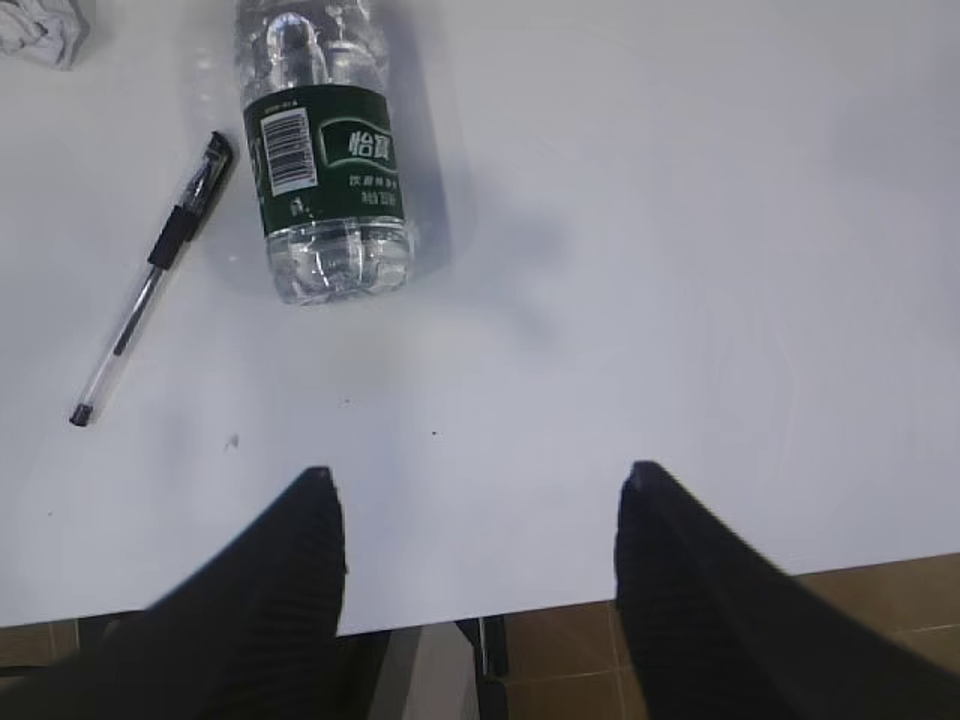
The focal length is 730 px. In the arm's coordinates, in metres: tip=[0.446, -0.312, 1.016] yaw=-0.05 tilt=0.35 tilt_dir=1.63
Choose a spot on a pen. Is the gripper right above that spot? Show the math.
Pen: at (191, 209)
Going straight down, the gripper lands at: (485, 345)
Offset right in the image ~ -0.136 m
Offset up in the image ~ 0.065 m
Image right, in the arm's axes = (cos(yaw), sin(yaw)) = (cos(-0.05), sin(-0.05)) = (0.999, -0.050)
Image up, in the arm's axes = (-sin(yaw), cos(yaw)) = (0.050, 0.999)
Move = offset right * image right + offset up * image up = -0.136 * (0.999, -0.050) + 0.065 * (0.050, 0.999) = (-0.133, 0.072) m
New position = tip + move = (0.446, -0.312) + (-0.133, 0.072) = (0.313, -0.240) m
Distance to move = sqrt((-0.133)**2 + 0.072**2) = 0.151 m
Lined up (within 0.02 m)? 0.151 >= 0.02, so no
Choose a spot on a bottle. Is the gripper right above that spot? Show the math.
Bottle: at (311, 56)
Going straight down, the gripper lands at: (485, 345)
Offset right in the image ~ -0.068 m
Offset up in the image ~ 0.122 m
Image right, in the arm's axes = (cos(yaw), sin(yaw)) = (cos(-0.05), sin(-0.05)) = (0.999, -0.050)
Image up, in the arm's axes = (-sin(yaw), cos(yaw)) = (0.050, 0.999)
Move = offset right * image right + offset up * image up = -0.068 * (0.999, -0.050) + 0.122 * (0.050, 0.999) = (-0.062, 0.125) m
New position = tip + move = (0.446, -0.312) + (-0.062, 0.125) = (0.384, -0.187) m
Distance to move = sqrt((-0.062)**2 + 0.125**2) = 0.140 m
Lined up (within 0.02 m)? 0.140 >= 0.02, so no
